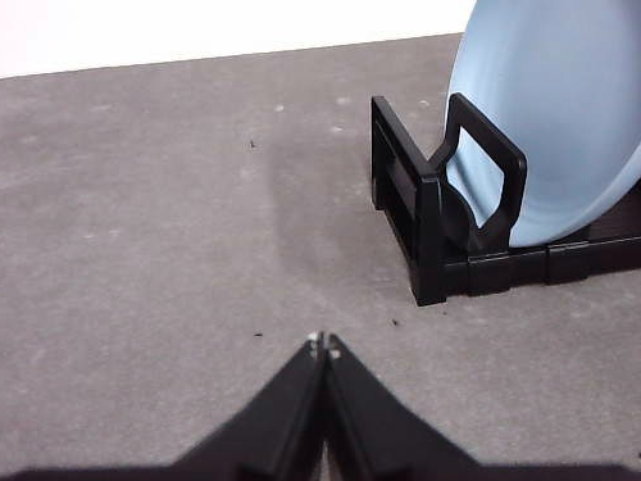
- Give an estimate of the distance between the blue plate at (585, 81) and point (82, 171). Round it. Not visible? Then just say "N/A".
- Approximately 38cm.
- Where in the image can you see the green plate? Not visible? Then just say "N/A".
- N/A
